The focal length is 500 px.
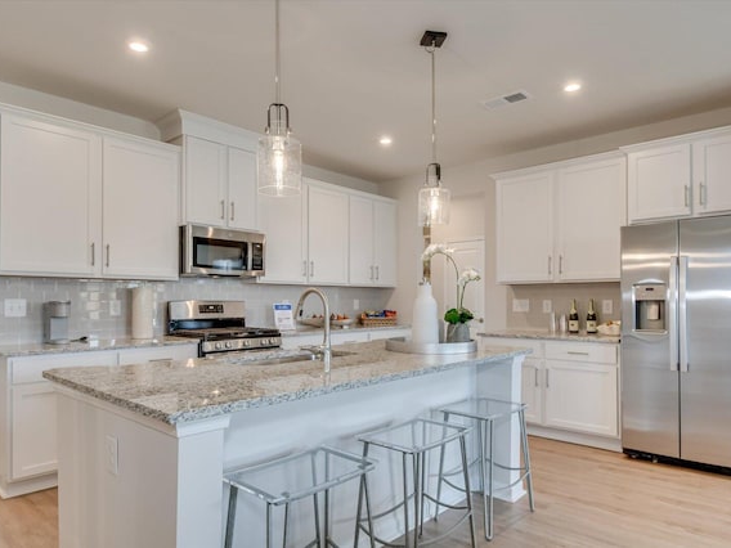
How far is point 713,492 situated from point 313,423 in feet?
8.87

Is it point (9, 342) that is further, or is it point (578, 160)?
point (578, 160)

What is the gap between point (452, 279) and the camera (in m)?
5.88

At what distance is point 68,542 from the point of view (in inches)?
80.9

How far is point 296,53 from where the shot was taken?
3.11 meters

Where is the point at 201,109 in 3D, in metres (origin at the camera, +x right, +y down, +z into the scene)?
(-1.30, -1.30, 4.04)

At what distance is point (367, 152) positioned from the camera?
5.16 metres

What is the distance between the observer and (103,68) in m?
3.33

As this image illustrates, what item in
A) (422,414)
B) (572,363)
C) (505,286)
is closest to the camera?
(422,414)

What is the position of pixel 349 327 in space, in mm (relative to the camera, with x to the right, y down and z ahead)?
(-170, 574, 5415)

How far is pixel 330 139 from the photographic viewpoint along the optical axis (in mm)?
4756

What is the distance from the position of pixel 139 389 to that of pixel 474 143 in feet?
13.0

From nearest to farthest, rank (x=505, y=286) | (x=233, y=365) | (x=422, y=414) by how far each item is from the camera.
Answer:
1. (x=233, y=365)
2. (x=422, y=414)
3. (x=505, y=286)

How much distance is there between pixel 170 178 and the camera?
407 centimetres

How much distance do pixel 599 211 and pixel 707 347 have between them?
1390 mm

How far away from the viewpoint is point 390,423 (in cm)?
254

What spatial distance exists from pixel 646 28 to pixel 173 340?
3.68 meters

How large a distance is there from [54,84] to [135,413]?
9.92ft

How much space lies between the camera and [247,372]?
207 cm

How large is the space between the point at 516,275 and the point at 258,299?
2545 millimetres

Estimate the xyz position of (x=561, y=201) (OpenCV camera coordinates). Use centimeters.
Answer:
(178, -66, 449)

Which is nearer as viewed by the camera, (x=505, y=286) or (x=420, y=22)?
(x=420, y=22)

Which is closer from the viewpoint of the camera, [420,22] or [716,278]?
[420,22]
